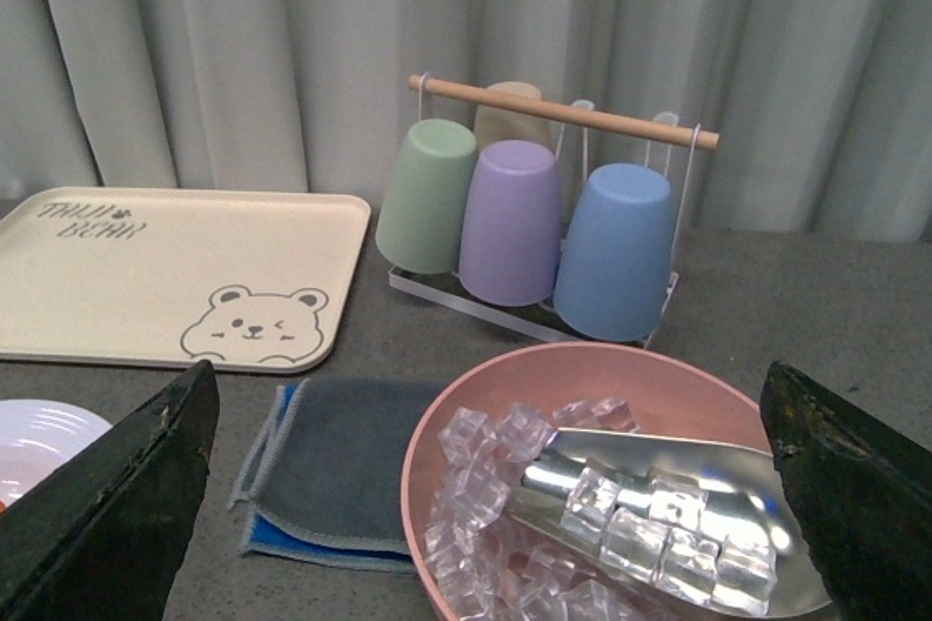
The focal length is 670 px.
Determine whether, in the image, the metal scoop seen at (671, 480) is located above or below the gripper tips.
below

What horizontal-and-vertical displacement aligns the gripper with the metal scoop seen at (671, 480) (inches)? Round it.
4 right / 8 down

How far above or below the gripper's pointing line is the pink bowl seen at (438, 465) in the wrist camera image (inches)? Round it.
8 down

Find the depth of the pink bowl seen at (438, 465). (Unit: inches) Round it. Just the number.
13

